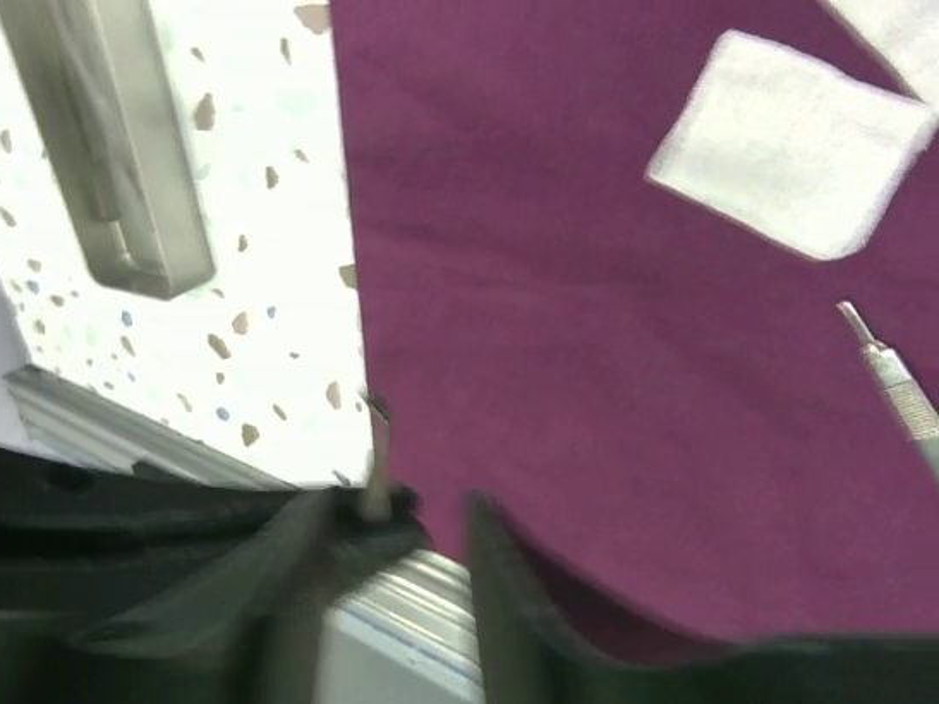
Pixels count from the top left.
Advance the TCP 140 millimetres along its approach direction: would it remain short of the small white gauze square at (x=795, y=150)? no
Sideways, where's the cloth at (x=601, y=356) compared to the fingertips, in millimetres? No need to be exact. Positive means right. 83
can u tell if the small white gauze square at (x=795, y=150) is left or right of gripper right
Tool tip moves 300 millimetres along its heading. Still short of the cloth at (x=601, y=356) afterwards? no
